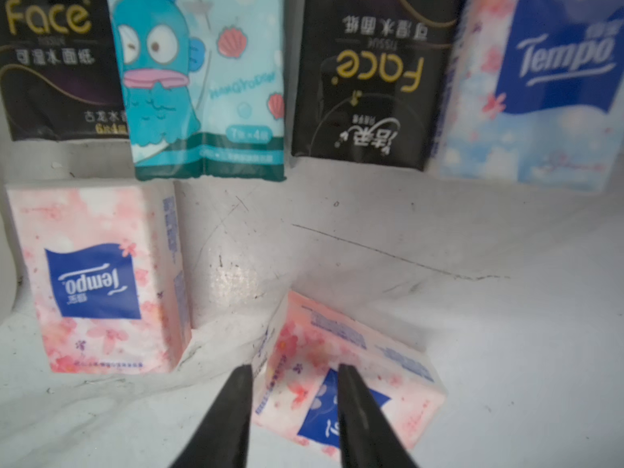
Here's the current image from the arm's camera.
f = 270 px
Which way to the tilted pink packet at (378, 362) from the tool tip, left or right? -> right
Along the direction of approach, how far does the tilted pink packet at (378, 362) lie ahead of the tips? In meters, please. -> 0.007
